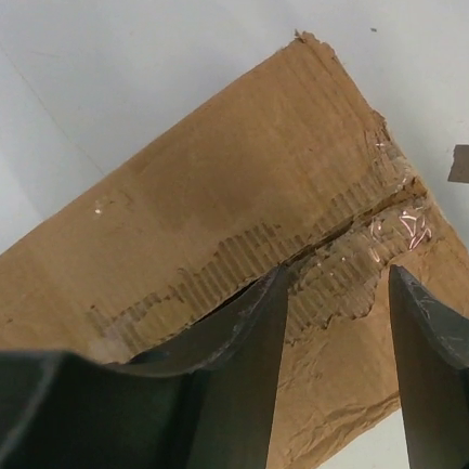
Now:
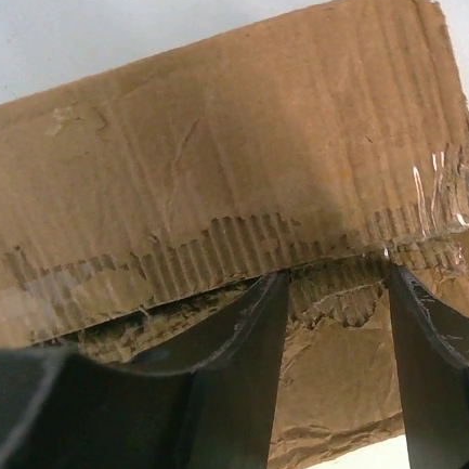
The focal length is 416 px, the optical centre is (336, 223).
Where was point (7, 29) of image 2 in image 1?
[79, 97]
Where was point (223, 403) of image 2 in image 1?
on the gripper
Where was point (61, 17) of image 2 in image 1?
[120, 83]
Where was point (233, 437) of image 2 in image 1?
on the gripper
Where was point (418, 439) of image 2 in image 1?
on the gripper
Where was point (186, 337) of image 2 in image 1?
on the gripper
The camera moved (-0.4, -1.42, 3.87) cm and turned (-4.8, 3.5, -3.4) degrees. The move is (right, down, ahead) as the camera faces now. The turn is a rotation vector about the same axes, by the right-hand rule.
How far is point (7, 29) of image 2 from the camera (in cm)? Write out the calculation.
Same point in image 1: (79, 97)
Lens distortion: small
Without the rotation = (79, 97) rotated by (4.8, -3.5, 3.4) degrees = (43, 35)
Parallax in x = 43 − 7 = 36 px
Pixels from centre = 43 − 336 = -293 px
Depth = (focal length × move right − pixels from centre × move ahead) / parallax = (416 × (-0.4) − (-293) × 3.87) / 36 = (-166.4 − (-1133.91)) / 36 = 967.51 / 36 = 26.9 cm
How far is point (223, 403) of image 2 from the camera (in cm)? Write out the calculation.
Same point in image 1: it moves with the camera, so can't triangulate
Depth ≈ 7.0 cm
